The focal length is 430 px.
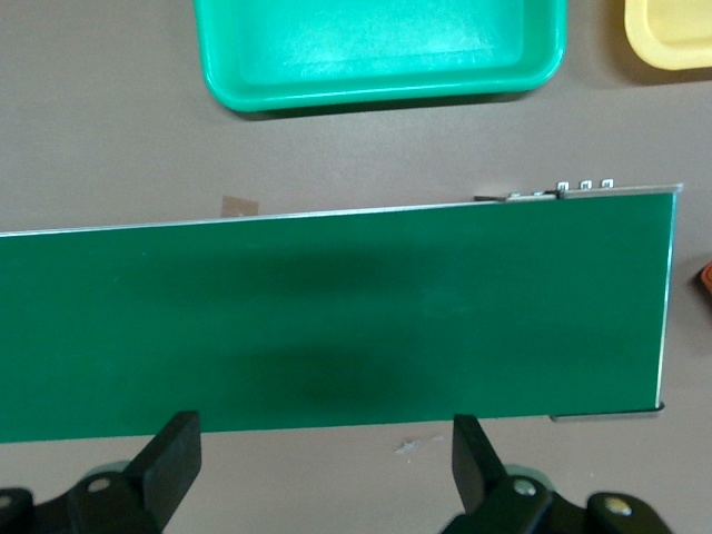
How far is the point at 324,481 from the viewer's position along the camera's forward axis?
1.290 feet

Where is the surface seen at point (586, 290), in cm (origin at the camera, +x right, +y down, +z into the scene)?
(15.1, 1.4, 28.3)

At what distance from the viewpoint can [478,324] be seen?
0.940ft

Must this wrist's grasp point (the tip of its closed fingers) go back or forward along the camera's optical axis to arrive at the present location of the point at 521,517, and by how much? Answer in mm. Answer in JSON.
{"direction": "back", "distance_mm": 70}

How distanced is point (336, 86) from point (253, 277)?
15.0cm

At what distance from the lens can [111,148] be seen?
33.6cm

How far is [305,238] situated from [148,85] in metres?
0.18

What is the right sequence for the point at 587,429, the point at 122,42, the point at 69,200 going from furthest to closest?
the point at 587,429 > the point at 69,200 > the point at 122,42

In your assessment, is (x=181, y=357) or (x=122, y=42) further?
(x=122, y=42)

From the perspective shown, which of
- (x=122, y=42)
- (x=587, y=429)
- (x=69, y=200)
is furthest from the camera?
(x=587, y=429)

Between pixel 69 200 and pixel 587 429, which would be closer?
pixel 69 200

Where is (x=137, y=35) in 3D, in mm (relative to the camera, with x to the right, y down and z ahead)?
(-166, -175, 319)

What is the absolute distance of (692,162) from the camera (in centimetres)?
32.9

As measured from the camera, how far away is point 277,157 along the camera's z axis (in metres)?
0.34

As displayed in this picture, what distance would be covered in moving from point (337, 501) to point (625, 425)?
267 mm

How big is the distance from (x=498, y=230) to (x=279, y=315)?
15.3 cm

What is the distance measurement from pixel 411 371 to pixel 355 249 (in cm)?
9.1

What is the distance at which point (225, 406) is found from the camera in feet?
0.98

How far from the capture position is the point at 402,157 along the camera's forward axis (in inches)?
13.13

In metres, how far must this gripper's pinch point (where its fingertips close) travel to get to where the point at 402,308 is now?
0.13

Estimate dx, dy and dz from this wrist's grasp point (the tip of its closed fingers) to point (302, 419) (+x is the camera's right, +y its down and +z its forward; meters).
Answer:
(-0.029, 0.046, 0.136)

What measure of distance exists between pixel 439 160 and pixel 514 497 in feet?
0.89

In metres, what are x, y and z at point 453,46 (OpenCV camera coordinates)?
(0.070, -0.165, 0.316)

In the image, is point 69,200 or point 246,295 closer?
point 246,295

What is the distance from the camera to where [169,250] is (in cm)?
27.9

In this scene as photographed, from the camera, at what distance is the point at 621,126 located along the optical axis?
0.33 meters

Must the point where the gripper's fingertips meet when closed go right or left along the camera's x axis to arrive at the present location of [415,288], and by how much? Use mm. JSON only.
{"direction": "right", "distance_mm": 48}
